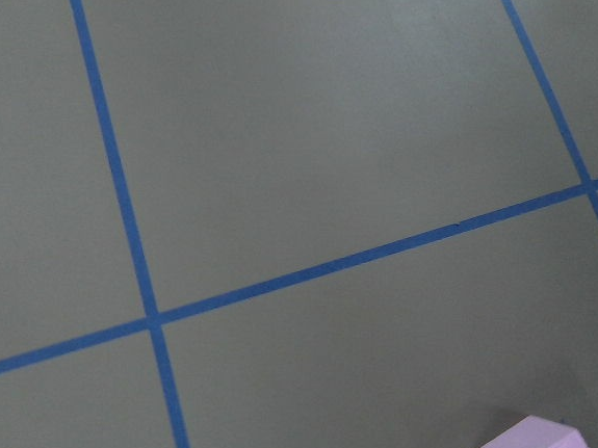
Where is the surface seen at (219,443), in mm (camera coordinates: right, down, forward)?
(-61, 170, 373)

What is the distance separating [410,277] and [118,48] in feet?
1.083

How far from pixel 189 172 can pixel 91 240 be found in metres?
0.099

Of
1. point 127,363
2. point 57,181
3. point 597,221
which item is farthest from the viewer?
point 597,221

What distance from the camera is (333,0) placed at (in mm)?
465

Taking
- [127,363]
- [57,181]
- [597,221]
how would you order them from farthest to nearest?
[597,221]
[57,181]
[127,363]

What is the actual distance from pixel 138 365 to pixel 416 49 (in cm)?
37.5

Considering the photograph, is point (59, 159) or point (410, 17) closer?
point (59, 159)

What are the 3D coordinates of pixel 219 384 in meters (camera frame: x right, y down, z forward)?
(-0.063, 0.127, 0.382)

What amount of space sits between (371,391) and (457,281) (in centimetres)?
11.9

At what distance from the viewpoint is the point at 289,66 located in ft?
1.462

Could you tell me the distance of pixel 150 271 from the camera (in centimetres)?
39.5

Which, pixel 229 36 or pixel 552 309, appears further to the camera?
pixel 229 36

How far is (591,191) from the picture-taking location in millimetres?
446

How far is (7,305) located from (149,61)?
0.780 ft

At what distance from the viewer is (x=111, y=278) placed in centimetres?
39.1

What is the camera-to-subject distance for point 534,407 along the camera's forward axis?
401mm

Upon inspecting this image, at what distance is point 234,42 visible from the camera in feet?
1.462

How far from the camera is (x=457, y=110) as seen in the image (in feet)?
1.480

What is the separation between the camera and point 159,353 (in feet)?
1.255

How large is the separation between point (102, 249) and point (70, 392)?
4.43 inches

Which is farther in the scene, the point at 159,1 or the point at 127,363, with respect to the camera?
the point at 159,1

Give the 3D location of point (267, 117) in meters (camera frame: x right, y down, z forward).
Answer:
(-0.028, -0.095, 0.433)
